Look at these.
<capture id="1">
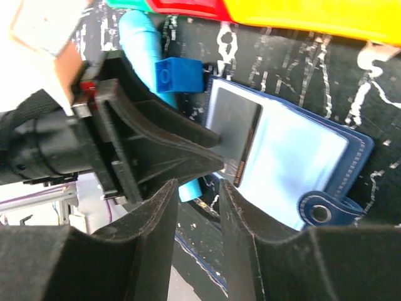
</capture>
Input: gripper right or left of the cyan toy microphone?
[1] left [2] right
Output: [2]
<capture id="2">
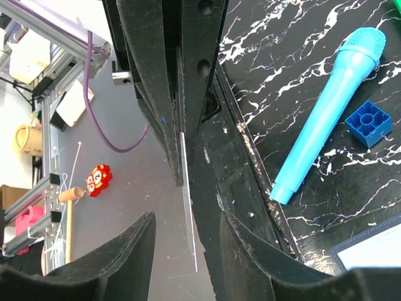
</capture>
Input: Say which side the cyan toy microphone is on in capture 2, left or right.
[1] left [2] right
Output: [2]
